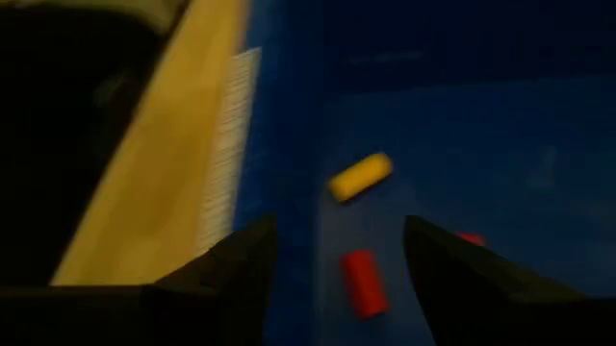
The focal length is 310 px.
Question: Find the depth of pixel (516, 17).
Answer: The camera is 30.0cm from pixel (516, 17).

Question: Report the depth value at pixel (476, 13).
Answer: I'd say 30.0cm.

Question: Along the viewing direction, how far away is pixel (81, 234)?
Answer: Roughly 38.9cm from the viewpoint.

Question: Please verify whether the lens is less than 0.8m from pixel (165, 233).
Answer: Yes

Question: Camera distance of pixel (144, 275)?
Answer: Depth: 35.5cm.

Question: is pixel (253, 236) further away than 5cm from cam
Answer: Yes

